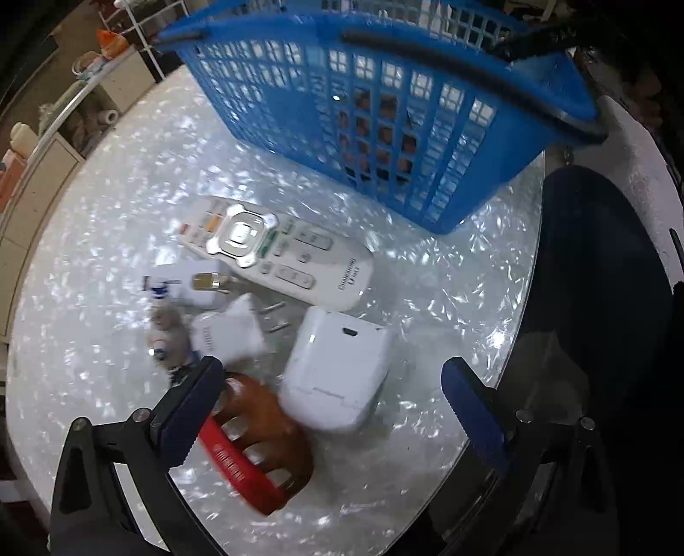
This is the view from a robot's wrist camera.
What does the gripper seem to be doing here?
Tidying small items into a basket

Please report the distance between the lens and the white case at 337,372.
0.123 meters.

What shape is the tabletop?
The tabletop looks round, with a curved edge.

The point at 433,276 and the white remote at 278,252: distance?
0.110 meters.

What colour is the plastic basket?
Bright blue

